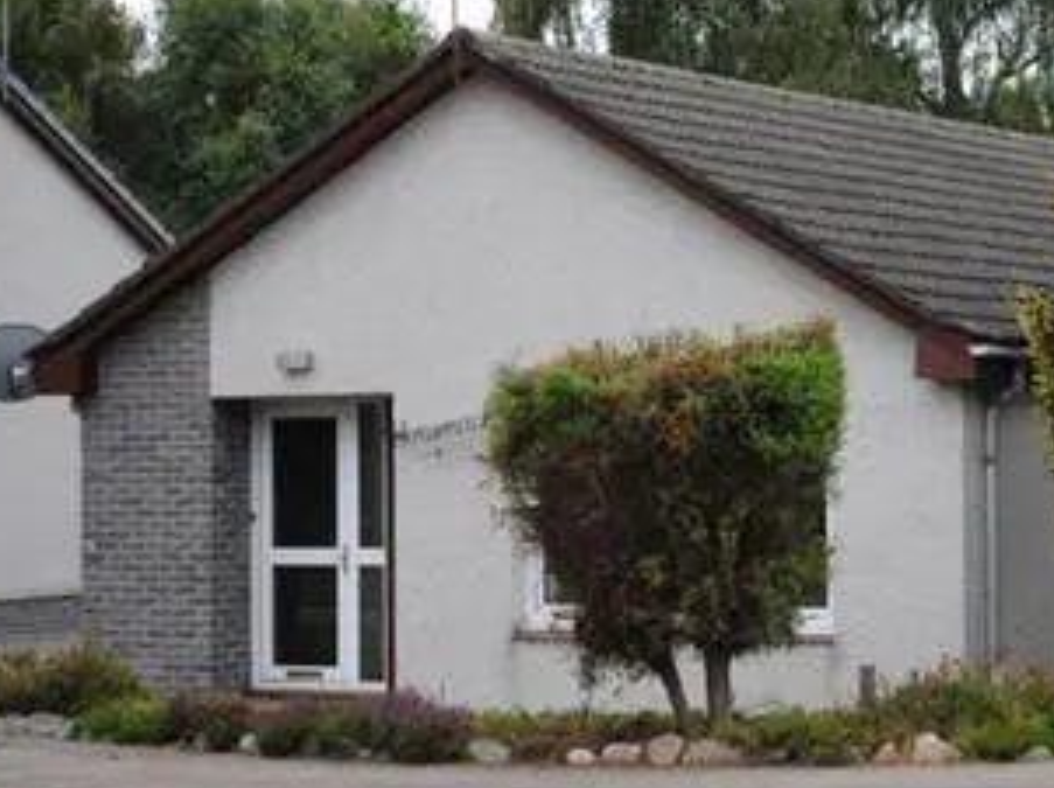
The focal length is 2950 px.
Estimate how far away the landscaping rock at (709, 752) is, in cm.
1685.9
